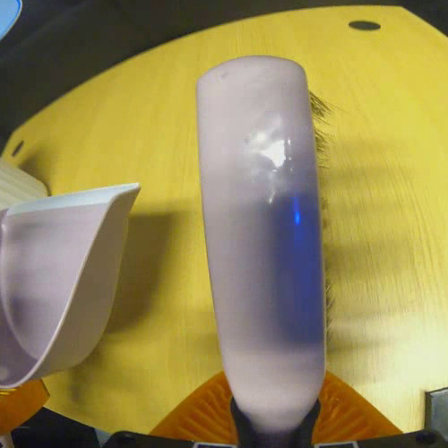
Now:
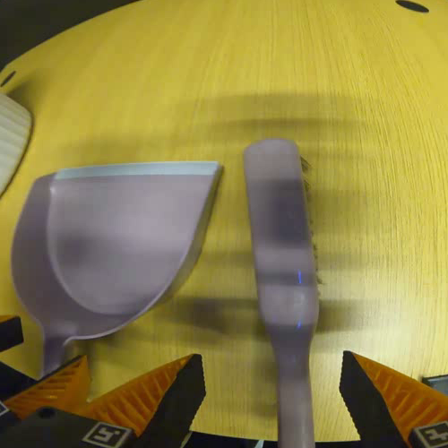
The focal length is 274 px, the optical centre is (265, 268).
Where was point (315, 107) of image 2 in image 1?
hidden
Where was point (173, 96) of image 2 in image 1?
[164, 162]
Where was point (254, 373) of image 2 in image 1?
hidden
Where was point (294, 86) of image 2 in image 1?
hidden
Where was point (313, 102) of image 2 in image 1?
hidden
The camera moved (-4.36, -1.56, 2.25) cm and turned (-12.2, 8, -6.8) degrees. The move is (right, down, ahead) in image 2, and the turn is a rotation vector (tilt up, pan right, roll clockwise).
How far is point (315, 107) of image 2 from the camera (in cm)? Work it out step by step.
Same point in image 1: hidden, so can't triangulate
Estimated depth ≈ 19.9 cm
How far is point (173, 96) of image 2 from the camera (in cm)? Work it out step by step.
Same point in image 1: (164, 162)
Lens distortion: too large to triangulate
Estimated depth ≈ 21.6 cm
